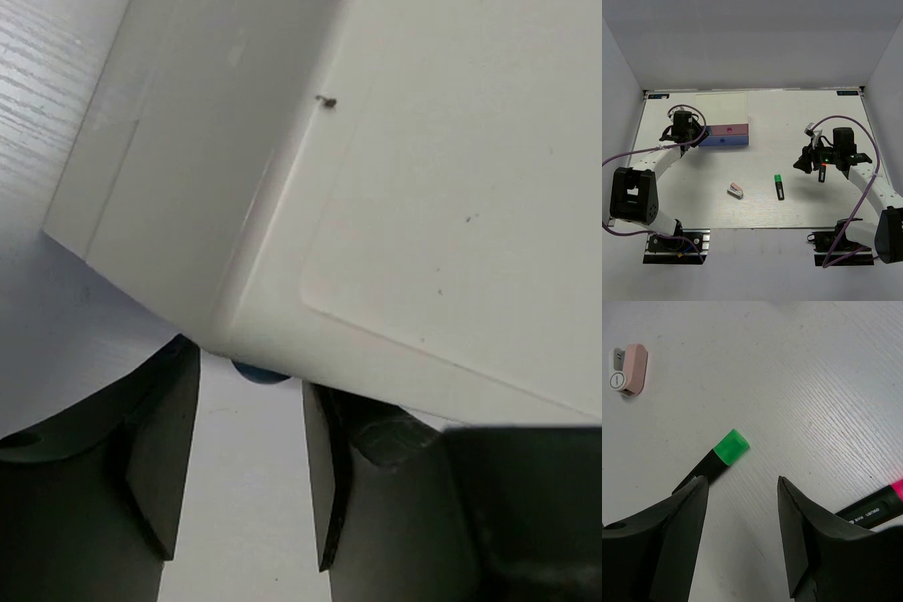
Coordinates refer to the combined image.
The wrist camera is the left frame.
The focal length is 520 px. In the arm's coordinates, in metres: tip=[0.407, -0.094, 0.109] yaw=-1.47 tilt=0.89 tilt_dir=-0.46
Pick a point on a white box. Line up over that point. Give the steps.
White box: pixel (451, 164)
Where the gripper would land: (136, 295)
Error right in the image ≈ 0.002 m
Error up in the image ≈ 0.047 m
Image right, in the arm's axes = (cos(yaw), sin(yaw)) = (cos(-1.47), sin(-1.47)) = (0.101, -0.995)
Image up, in the arm's axes = (-sin(yaw), cos(yaw)) = (0.995, 0.101)
Move = error right · image right + error up · image up = 0.002 · (0.101, -0.995) + 0.047 · (0.995, 0.101) = (0.047, 0.003) m
Goal = tip + move = (0.407, -0.094) + (0.047, 0.003) = (0.454, -0.091) m
Distance to move = √(0.047² + 0.003²) = 0.047 m
Lined up to begin with (within 0.02 m)? 0.047 ≥ 0.02, so no
